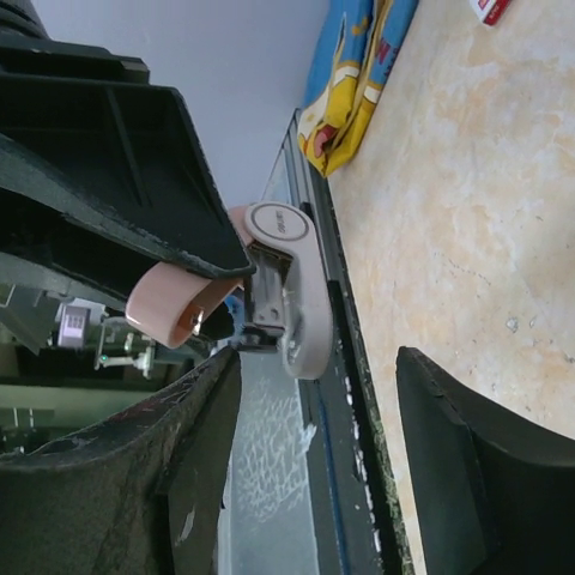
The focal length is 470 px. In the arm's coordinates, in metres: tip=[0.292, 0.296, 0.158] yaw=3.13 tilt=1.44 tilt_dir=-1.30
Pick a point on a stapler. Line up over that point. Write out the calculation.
Stapler: at (289, 318)
Going straight down, the gripper lands at: (321, 355)
Error right in the picture ≈ 0.003 m
Error up in the picture ≈ 0.010 m
Picture right, in the arm's axes = (cos(yaw), sin(yaw)) = (cos(3.13), sin(3.13)) = (-1.000, 0.012)
Picture up, in the arm's axes = (-sin(yaw), cos(yaw)) = (-0.012, -1.000)
Move = error right * picture right + error up * picture up = 0.003 * (-1.000, 0.012) + 0.010 * (-0.012, -1.000) = (-0.003, -0.010) m
Target = tip + move = (0.292, 0.296) + (-0.003, -0.010) = (0.289, 0.286) m
Length of the move = sqrt((-0.003)^2 + (-0.010)^2) = 0.010 m
Lined up to begin with (within 0.02 m)? 0.010 < 0.02, so yes
